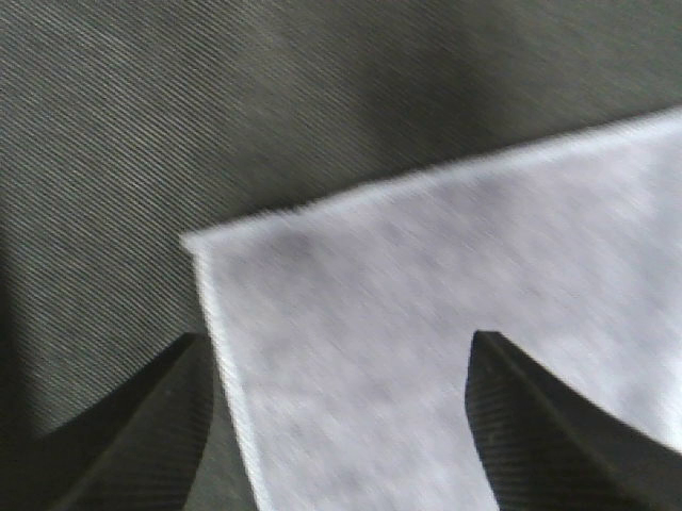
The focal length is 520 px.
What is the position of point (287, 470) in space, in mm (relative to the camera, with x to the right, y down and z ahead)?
(-19, 88, 197)

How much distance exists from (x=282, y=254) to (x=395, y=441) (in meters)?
0.08

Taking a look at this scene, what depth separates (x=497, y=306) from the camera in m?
0.19

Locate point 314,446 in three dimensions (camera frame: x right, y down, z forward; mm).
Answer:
(-9, 80, 196)

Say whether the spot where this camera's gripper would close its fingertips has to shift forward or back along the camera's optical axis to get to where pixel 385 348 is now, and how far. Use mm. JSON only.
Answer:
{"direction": "forward", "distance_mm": 73}

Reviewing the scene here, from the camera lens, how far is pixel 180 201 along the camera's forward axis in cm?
19.4

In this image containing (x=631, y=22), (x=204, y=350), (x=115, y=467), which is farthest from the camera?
(x=631, y=22)

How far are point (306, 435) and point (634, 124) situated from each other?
0.16 meters

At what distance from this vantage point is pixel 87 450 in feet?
0.24

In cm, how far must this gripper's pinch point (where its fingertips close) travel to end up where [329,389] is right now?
7.9

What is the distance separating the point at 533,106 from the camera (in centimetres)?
18.9

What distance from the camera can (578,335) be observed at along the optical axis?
191 millimetres

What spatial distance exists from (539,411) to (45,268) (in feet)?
0.59

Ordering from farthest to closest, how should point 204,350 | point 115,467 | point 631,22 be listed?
point 631,22 → point 204,350 → point 115,467

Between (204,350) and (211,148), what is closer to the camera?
(204,350)

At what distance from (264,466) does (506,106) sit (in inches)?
6.25

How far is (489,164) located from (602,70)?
0.05 meters

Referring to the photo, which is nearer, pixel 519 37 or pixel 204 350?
pixel 204 350

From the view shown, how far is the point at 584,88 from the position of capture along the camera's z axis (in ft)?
0.62

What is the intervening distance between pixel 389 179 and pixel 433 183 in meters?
0.02

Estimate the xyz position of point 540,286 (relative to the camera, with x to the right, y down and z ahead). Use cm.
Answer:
(7.3, 2.0, 19.1)

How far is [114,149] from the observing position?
19.4 centimetres

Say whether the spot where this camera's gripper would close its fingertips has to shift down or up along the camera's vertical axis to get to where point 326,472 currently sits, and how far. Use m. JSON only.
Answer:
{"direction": "down", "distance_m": 0.057}

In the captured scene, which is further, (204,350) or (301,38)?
(301,38)

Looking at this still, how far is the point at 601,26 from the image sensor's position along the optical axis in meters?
0.19

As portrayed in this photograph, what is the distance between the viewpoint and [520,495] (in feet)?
0.30

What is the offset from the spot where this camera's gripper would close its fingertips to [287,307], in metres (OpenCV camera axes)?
(-0.019, -0.004, 0.073)
